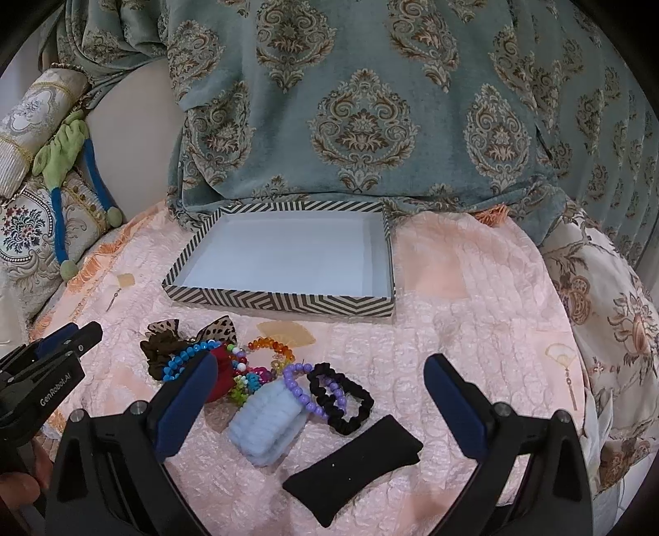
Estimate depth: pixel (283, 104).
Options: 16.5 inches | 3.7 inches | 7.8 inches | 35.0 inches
16.5 inches
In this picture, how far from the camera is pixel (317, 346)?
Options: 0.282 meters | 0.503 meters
0.282 meters
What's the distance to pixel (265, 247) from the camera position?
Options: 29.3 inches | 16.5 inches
16.5 inches
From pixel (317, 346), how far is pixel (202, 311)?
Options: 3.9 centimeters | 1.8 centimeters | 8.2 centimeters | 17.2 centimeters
17.2 centimeters
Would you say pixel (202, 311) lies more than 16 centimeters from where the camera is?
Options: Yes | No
Yes
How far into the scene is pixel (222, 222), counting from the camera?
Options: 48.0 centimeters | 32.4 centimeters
48.0 centimeters
